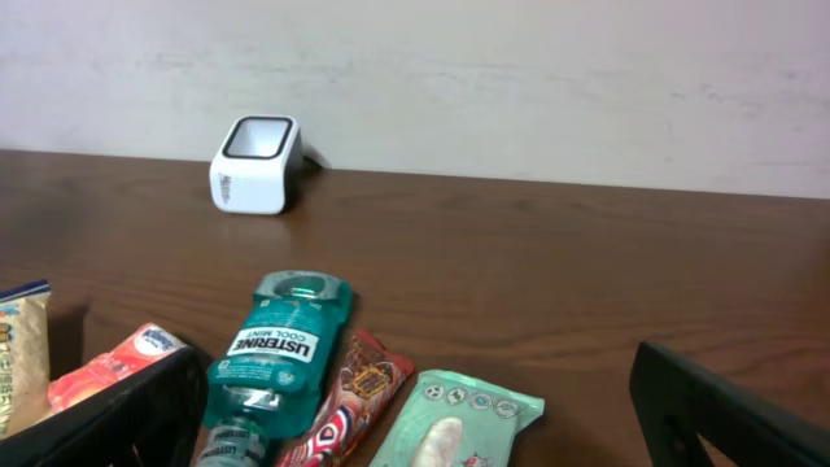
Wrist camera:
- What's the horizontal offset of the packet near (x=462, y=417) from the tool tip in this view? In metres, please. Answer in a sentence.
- The horizontal offset in the image from the tool tip to the packet near (x=462, y=417) is 0.028 metres to the right.
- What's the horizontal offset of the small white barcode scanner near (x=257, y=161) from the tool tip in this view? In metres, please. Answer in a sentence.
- The horizontal offset in the image from the tool tip to the small white barcode scanner near (x=257, y=161) is 0.177 metres to the left.
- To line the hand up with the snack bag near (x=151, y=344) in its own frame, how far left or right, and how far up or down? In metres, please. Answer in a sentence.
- To center the snack bag near (x=151, y=344) on the tool axis, the gripper moves 0.175 metres to the left and 0.114 metres down.
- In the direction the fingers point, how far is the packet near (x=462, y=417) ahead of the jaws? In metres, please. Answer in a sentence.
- Along where the gripper points, the separation between its tips and the packet near (x=462, y=417) is 0.097 metres.
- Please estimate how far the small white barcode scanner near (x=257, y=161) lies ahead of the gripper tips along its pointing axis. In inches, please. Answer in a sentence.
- Projected onto the approach axis, the distance from the fingertips to the small white barcode scanner near (x=257, y=161) comes to 15.5 inches.
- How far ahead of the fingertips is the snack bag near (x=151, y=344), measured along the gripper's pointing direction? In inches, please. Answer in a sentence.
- In the pointing direction, the distance still to close between the jaws and the snack bag near (x=151, y=344) is 5.9 inches.
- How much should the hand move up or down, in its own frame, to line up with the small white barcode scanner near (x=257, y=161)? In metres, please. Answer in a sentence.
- The TCP, moving up or down in the end effector's frame to center on the small white barcode scanner near (x=257, y=161), needs to go 0.054 metres down.
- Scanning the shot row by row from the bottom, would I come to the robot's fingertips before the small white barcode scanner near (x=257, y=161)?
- Yes.
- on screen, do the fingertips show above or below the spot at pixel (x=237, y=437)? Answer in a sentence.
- In the photo, the fingertips are above the spot at pixel (x=237, y=437).
